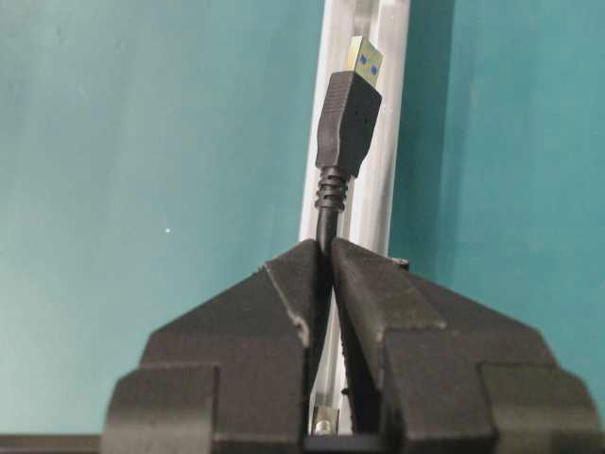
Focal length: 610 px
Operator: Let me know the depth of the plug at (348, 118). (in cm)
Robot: 15.7 cm or so.
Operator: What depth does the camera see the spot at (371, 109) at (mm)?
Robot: Around 163 mm.
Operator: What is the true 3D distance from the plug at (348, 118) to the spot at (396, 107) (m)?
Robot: Around 0.064 m, point to point.
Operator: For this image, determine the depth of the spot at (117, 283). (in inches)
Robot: Close to 8.8 in.
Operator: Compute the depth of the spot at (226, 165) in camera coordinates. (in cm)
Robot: That's 23.1 cm.
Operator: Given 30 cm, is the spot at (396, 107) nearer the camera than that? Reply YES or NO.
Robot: YES
